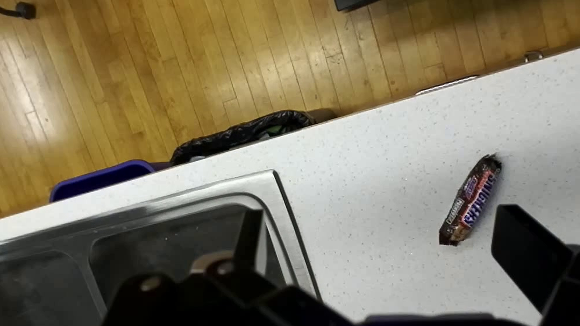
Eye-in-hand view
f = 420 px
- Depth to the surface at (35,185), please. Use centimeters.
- The depth is 189.7 cm.
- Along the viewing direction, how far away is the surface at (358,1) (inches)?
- 51.9 in, roughly.
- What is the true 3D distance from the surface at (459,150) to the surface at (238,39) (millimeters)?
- 1127 mm
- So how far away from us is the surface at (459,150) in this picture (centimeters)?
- Roughly 55.0 cm from the viewpoint.
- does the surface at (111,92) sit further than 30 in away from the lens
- Yes.
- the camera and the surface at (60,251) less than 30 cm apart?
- No.
